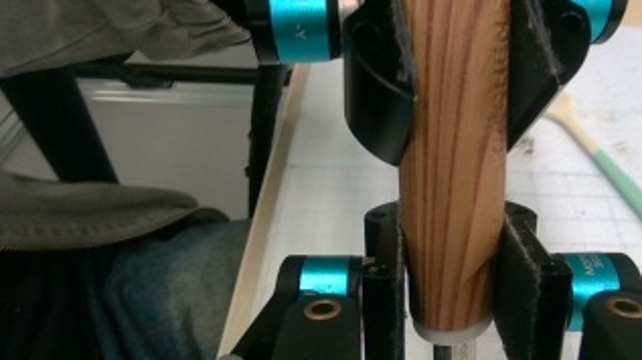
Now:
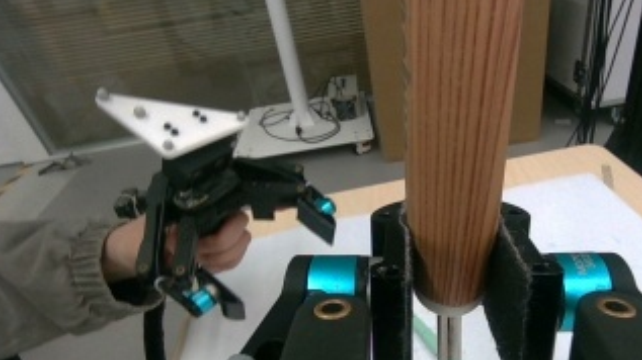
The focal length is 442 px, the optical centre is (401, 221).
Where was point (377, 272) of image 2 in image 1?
on the gripper
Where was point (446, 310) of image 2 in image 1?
moved
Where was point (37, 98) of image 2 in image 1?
out of view
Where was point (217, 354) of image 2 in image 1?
[339, 145]
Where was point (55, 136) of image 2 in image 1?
out of view
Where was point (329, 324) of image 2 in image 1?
on the gripper
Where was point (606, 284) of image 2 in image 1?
on the gripper
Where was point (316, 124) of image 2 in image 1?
out of view
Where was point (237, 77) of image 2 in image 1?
out of view
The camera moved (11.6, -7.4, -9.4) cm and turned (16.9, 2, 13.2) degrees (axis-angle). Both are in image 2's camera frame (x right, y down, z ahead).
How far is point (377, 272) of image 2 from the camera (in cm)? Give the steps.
Same point in image 1: it moves with the camera, so can't triangulate
Depth by eye ~ 7.7 cm
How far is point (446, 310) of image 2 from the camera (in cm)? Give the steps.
Same point in image 1: it moved, so can't triangulate
Depth by eye ~ 9.6 cm
